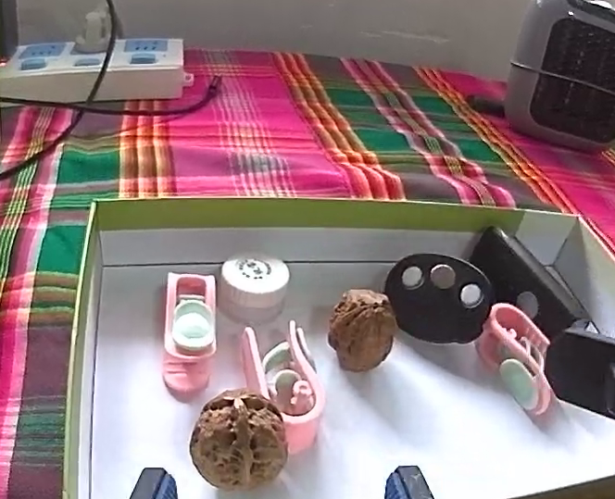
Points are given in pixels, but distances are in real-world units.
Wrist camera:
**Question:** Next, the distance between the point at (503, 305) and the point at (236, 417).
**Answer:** I'd say 136 mm.

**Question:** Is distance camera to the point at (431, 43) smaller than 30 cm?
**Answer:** No.

